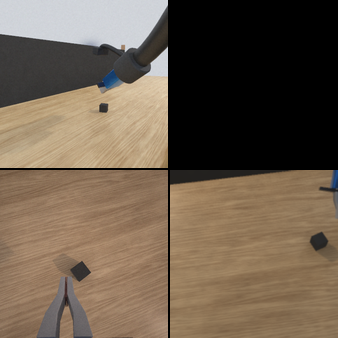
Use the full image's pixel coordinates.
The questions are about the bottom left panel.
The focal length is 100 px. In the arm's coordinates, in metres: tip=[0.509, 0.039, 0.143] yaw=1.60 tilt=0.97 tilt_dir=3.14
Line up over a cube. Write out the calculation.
Cube: pixel (80, 271)
Going straight down, the gripper lands at: (66, 279)
Offset right in the picture ≈ 0.023 m
Offset up in the picture ≈ 0.014 m
Picture right, in the arm's axes = (cos(yaw), sin(yaw)) = (cos(1.60), sin(1.60)) = (-0.029, 1.000)
Picture up, in the arm's axes = (-sin(yaw), cos(yaw)) = (-1.000, -0.029)
Move = offset right * picture right + offset up * picture up = 0.023 * (-0.029, 1.000) + 0.014 * (-1.000, -0.029) = (-0.015, 0.023) m
Goal = tip + move = (0.509, 0.039) + (-0.015, 0.023) = (0.494, 0.062) m
Distance to move = sqrt((-0.015)^2 + 0.023^2) = 0.027 m
Lined up before the move (within 0.02 m)? 0.027 >= 0.02, so no
